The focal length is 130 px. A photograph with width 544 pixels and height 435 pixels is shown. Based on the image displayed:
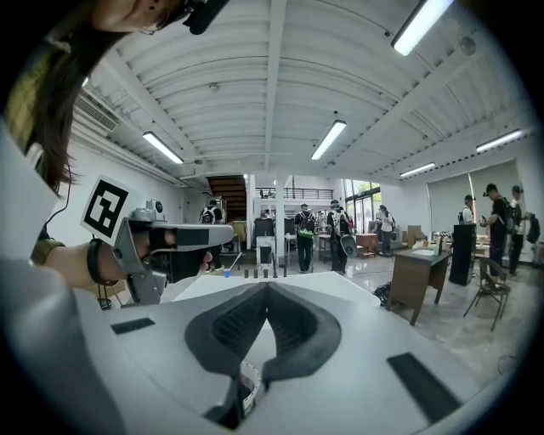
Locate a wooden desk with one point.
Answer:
[429,268]

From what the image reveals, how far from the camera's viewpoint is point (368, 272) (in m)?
2.390

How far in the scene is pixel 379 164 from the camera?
2.958 m

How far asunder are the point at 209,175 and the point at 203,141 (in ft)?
4.557

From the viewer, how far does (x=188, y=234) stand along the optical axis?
13.2 cm

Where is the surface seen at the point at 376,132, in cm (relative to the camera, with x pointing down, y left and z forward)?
(-152.4, -187.9, 158.7)

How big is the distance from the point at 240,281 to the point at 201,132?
102.24 inches

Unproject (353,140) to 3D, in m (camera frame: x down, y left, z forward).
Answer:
(-1.680, -1.787, 2.165)

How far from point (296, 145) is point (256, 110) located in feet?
4.160

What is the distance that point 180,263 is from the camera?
0.500 ft

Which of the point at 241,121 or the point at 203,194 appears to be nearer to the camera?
the point at 241,121

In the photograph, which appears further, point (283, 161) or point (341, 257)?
point (283, 161)

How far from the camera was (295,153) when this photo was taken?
9.134 ft

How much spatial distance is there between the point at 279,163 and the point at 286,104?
197.5 cm

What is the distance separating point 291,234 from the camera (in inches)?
143.17

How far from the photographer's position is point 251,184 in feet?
13.298

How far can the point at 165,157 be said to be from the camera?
2.566 metres

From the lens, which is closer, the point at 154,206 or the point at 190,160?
the point at 154,206
